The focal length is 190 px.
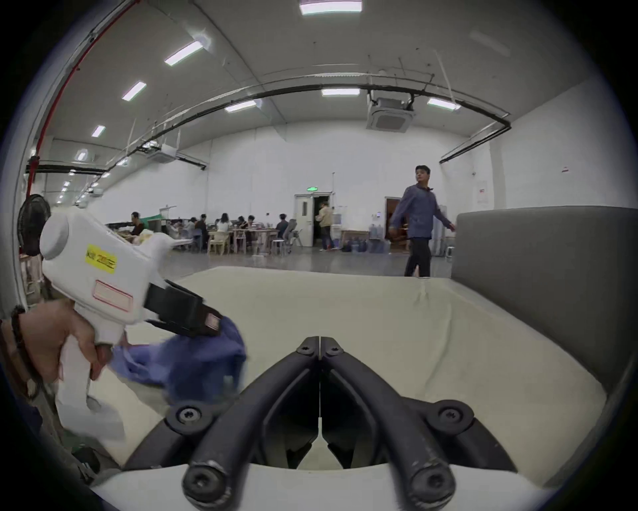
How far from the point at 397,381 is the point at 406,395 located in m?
0.055

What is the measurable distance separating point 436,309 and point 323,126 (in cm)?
800.8

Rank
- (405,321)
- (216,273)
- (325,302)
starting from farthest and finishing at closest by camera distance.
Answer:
(216,273)
(325,302)
(405,321)

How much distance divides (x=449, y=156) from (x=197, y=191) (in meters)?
11.083

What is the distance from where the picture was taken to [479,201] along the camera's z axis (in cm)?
575.9

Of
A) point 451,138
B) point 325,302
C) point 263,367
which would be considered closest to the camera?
point 263,367

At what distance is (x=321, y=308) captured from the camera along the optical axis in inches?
32.21

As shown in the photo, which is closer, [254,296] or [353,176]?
[254,296]

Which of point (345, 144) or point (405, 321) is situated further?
point (345, 144)

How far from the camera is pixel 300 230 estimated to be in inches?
291.40

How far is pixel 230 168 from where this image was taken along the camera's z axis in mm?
7309

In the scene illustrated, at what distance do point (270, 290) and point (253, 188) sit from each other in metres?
7.433

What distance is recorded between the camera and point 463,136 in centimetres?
568.3

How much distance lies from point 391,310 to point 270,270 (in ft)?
3.250

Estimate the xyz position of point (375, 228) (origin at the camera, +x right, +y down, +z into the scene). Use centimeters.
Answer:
(208.6, -102.7, 676.4)

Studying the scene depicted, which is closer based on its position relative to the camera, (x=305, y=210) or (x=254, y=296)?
(x=254, y=296)

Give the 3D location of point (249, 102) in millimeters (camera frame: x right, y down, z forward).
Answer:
(-2340, -5151, 4732)

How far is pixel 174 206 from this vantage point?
26.140 feet

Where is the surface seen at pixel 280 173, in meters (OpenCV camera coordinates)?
(-1.559, -3.321, 7.117)

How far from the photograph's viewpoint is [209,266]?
3.738 meters

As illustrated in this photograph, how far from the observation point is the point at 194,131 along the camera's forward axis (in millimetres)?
6001

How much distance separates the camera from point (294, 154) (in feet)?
22.691

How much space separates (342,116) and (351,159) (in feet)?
6.227
